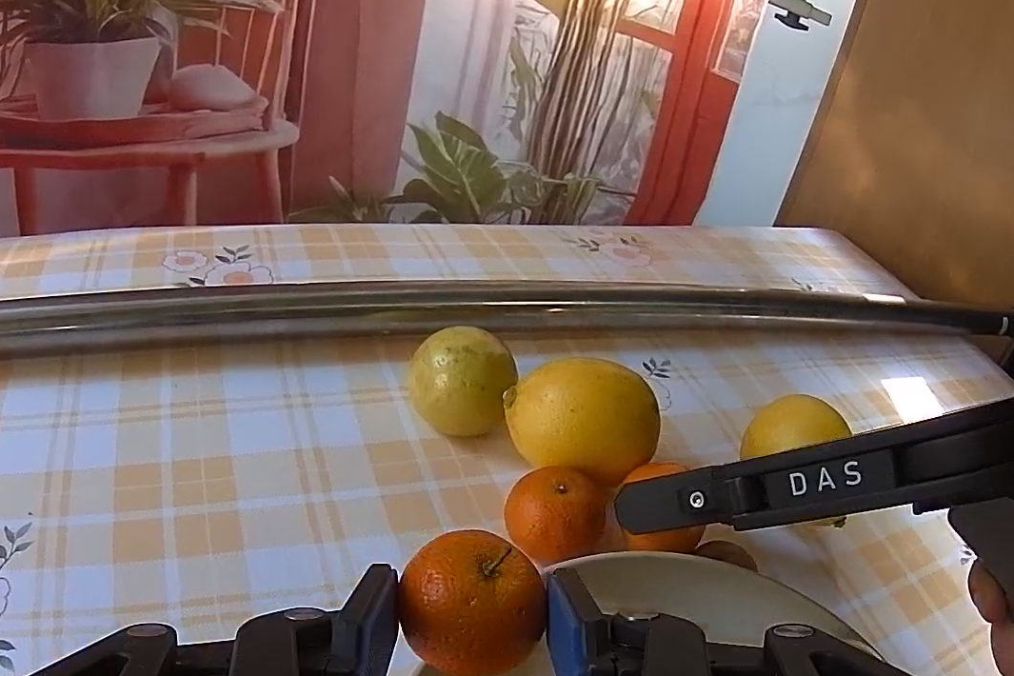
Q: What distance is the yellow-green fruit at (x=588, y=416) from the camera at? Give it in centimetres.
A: 27.0 centimetres
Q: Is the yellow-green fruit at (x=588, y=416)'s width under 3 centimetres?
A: no
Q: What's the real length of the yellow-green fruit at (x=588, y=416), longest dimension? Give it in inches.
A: 2.5 inches
